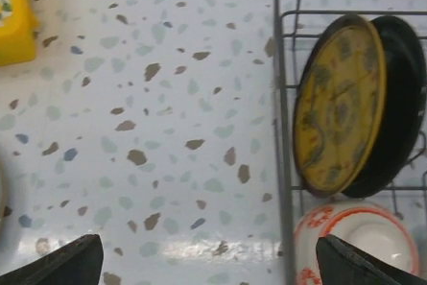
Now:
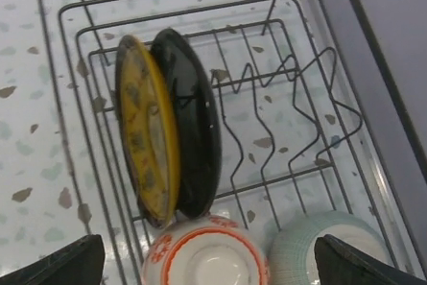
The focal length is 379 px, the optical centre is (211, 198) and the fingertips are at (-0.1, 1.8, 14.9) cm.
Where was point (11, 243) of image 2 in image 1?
[177, 182]
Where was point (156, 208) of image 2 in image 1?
[320, 182]
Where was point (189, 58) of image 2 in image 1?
[409, 45]
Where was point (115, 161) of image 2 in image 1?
[283, 135]
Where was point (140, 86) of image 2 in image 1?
[335, 68]
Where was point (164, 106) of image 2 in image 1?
[383, 82]
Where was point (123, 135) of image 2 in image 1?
[296, 113]
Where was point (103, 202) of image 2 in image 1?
[263, 168]
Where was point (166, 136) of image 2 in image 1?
[377, 110]
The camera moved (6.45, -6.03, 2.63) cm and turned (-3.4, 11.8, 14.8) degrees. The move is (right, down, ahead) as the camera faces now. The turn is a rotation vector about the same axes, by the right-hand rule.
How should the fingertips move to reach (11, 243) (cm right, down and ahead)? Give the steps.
In image 1: (177, 182)
Lens distortion: small
With the camera's turn undone = (177, 182) rotated by (3.4, -11.8, -14.8) degrees = (90, 178)
Disparity in x = 90 - 11 = 79 px
Pixels from centre = 90 - 211 = -121 px
Depth = (focal length × move right - pixels from centre × move ahead) / disparity = (379 × 6.45 - (-121) × 2.63) / 79 = (2444.55 - (-318.23)) / 79 = 2762.78 / 79 = 35.0 cm
Right of the camera = (x - centre x) × depth / focal length = (11 - 211) × 35.0 / 379 = -18.5 cm
Down from the camera = (y - centre y) × depth / focal length = (243 - 198) × 35.0 / 379 = 4.2 cm
Offset = (right, down, depth) - fingertips = (-18.5, 4.2, 35.0) - (-0.1, 1.8, 14.9) = (-18.4, 2.4, 20.1) cm
Between the fingers? no
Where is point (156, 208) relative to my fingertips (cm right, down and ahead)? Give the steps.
In image 1: (320, 182)
Lens distortion: small
With the camera's turn undone = (320, 182) rotated by (3.4, -11.8, -14.8) degrees = (230, 144)
Disparity in x = 230 - 156 = 74 px
Pixels from centre = 230 - 211 = 19 px
Depth = (focal length × move right - pixels from centre × move ahead) / disparity = (379 × 6.45 - 19 × 2.63) / 74 = (2444.55 - 49.97) / 74 = 2394.58 / 74 = 32.4 cm
Right of the camera = (x - centre x) × depth / focal length = (156 - 211) × 32.4 / 379 = -4.7 cm
Down from the camera = (y - centre y) × depth / focal length = (208 - 198) × 32.4 / 379 = 0.9 cm
Offset = (right, down, depth) - fingertips = (-4.7, 0.9, 32.4) - (-0.1, 1.8, 14.9) = (-4.6, -0.9, 17.5) cm
Between the fingers? no
